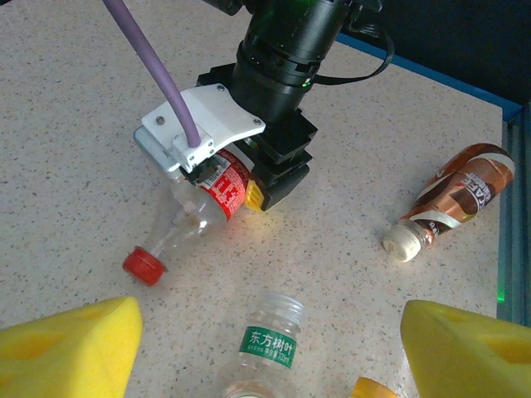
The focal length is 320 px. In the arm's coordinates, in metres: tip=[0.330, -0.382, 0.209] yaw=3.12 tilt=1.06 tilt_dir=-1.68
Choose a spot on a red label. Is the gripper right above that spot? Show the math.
Red label: pixel (226, 186)
Spot straight below the gripper: (234, 371)
Error right in the picture ~ -0.018 m
Error up in the picture ~ 0.129 m
Picture right, in the arm's axes = (cos(yaw), sin(yaw)) = (cos(3.12), sin(3.12)) = (-1.000, 0.022)
Picture up, in the arm's axes = (-sin(yaw), cos(yaw)) = (-0.022, -1.000)
Move = error right * picture right + error up * picture up = -0.018 * (-1.000, 0.022) + 0.129 * (-0.022, -1.000) = (0.015, -0.129) m
New position = tip + move = (0.330, -0.382) + (0.015, -0.129) = (0.345, -0.511) m
Length of the move = sqrt(0.015**2 + (-0.129)**2) = 0.130 m
Lined up (within 0.02 m)? 0.130 >= 0.02, so no
